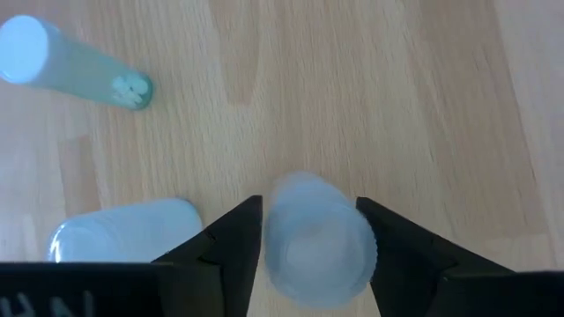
Query: Fingertips to the green-tinted bottle at (76, 64): how far? Tell me briefly.
Result: 4.4 inches.
